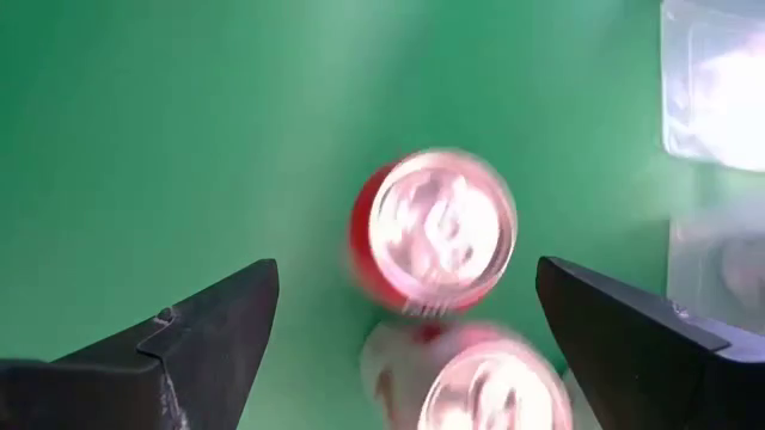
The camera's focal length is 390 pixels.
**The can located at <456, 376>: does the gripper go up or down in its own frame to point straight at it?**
down

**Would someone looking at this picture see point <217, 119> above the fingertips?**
yes

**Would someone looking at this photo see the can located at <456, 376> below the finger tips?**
yes

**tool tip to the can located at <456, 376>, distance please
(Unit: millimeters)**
46 mm

